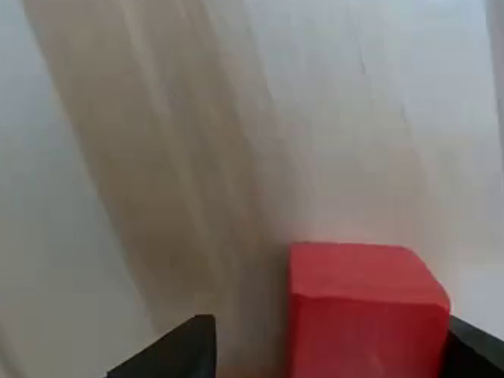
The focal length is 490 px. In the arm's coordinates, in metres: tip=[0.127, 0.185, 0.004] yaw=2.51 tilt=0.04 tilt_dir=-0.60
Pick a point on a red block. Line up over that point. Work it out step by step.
Red block: at (365, 359)
Spot straight below the gripper: (321, 335)
Gap right in the image ≈ 0.007 m
Gap up in the image ≈ 0.005 m, after correcting for the viewing angle (in raw pixels, the point is below the landing spot)
Image right, in the arm's axes = (cos(yaw), sin(yaw)) = (cos(2.51), sin(2.51)) = (-0.807, 0.590)
Image up, in the arm's axes = (-sin(yaw), cos(yaw)) = (-0.590, -0.807)
Move = gap right × image right + gap up × image up = 0.007 × (-0.807, 0.590) + 0.005 × (-0.590, -0.807) = (-0.009, 0.000) m
Target = tip + move = (0.127, 0.185) + (-0.009, 0.000) = (0.118, 0.185) m
Distance to move = √((-0.009)² + 0.000²) = 0.009 m
Lined up to begin with (within 0.02 m)? 0.009 < 0.02, so yes
